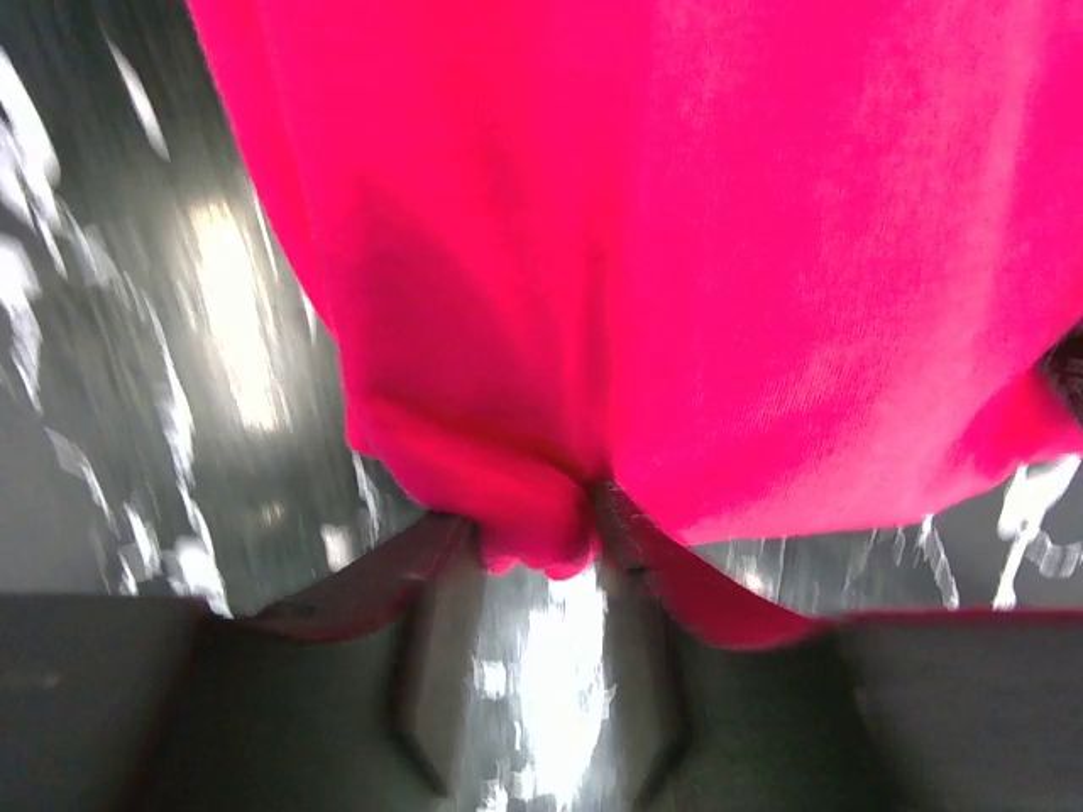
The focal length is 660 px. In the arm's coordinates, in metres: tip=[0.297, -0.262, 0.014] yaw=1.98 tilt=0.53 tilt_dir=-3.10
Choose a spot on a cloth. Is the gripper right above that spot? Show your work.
Cloth: pixel (723, 257)
Where the gripper would land: (535, 497)
Gap right in the picture: about 0.034 m
Gap up in the picture: about 0.055 m
Picture right, in the arm's axes = (cos(yaw), sin(yaw)) = (cos(1.98), sin(1.98)) = (-0.398, 0.917)
Picture up, in the arm's axes = (-sin(yaw), cos(yaw)) = (-0.917, -0.398)
Move = gap right * picture right + gap up * picture up = 0.034 * (-0.398, 0.917) + 0.055 * (-0.917, -0.398) = (-0.064, 0.009) m
Goal = tip + move = (0.297, -0.262) + (-0.064, 0.009) = (0.233, -0.253) m
Length of the move = sqrt((-0.064)^2 + 0.009^2) = 0.065 m
Lined up (within 0.02 m)? 0.065 >= 0.02, so no
